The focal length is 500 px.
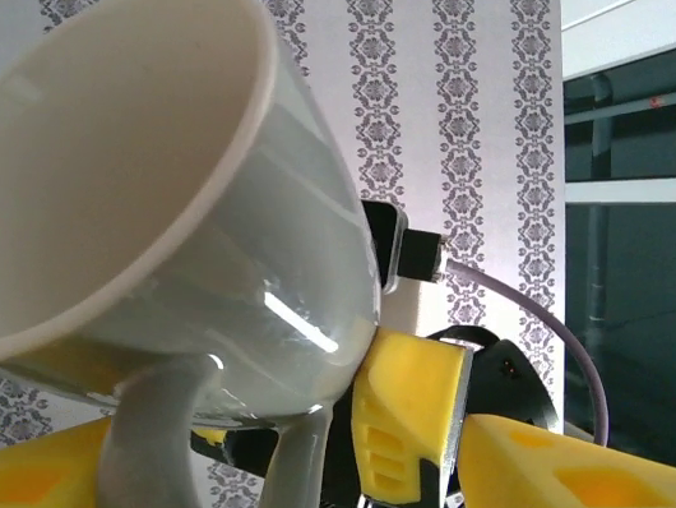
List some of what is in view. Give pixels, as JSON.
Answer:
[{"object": "mug", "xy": [162, 197]}]

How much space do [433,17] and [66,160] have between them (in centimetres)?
74.9

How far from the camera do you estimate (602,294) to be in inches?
100.46

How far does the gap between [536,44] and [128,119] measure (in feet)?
2.751

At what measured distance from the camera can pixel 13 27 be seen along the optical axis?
58.5cm

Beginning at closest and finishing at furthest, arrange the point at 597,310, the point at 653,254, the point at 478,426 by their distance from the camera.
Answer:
1. the point at 478,426
2. the point at 653,254
3. the point at 597,310

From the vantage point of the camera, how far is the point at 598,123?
2.367 meters

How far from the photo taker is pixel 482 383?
267mm

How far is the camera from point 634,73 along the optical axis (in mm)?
2182

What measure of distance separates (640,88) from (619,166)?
33.6cm

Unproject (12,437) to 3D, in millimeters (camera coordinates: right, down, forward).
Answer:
(-433, 244, 635)

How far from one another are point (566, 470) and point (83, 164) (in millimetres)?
117

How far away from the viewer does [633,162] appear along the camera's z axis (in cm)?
225.1

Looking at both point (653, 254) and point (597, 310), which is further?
point (597, 310)

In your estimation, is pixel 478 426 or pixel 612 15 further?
pixel 612 15

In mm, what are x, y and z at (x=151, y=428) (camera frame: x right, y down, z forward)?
(-26, 24, 69)

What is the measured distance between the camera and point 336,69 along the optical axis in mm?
719

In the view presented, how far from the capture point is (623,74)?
223.1 cm
